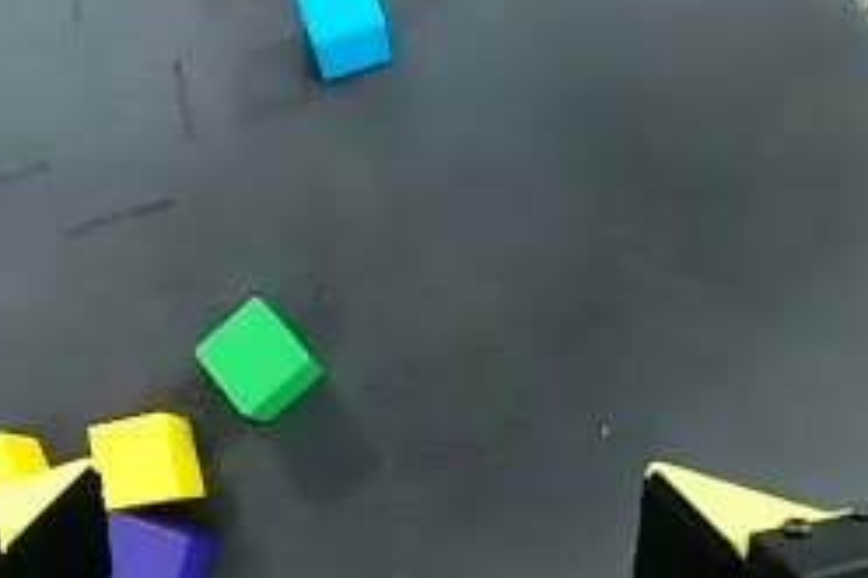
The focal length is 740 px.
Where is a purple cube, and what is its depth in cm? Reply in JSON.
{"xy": [162, 565], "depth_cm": 22.2}
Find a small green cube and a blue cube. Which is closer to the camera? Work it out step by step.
Small green cube: pixel (253, 355), depth ≈ 24.7 cm
Blue cube: pixel (348, 29), depth ≈ 28.9 cm
Compare the depths: 24.7 < 28.9
Closer to the camera: small green cube
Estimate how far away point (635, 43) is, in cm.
30.7
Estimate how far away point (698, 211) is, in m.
0.277
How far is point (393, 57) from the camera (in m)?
0.315
